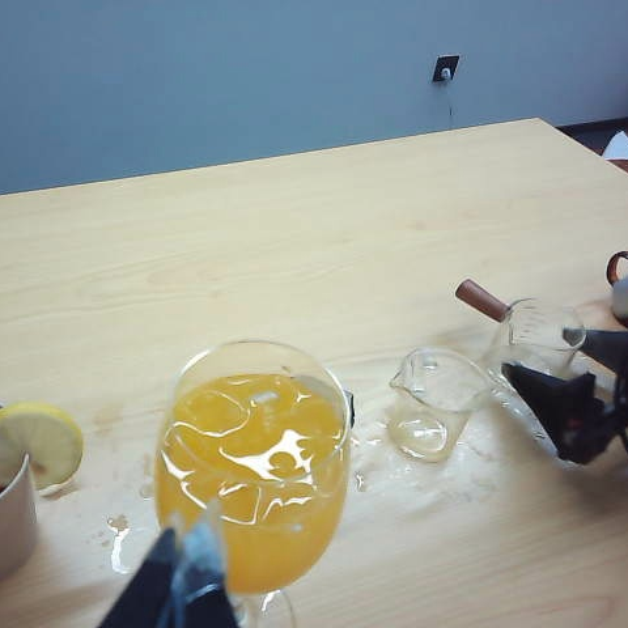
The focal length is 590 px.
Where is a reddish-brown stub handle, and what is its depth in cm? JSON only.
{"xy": [470, 293], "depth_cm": 51.3}
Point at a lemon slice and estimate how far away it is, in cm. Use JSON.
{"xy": [39, 431], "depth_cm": 31.2}
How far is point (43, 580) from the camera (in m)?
0.36
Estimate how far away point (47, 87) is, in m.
1.65
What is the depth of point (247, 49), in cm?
179.7
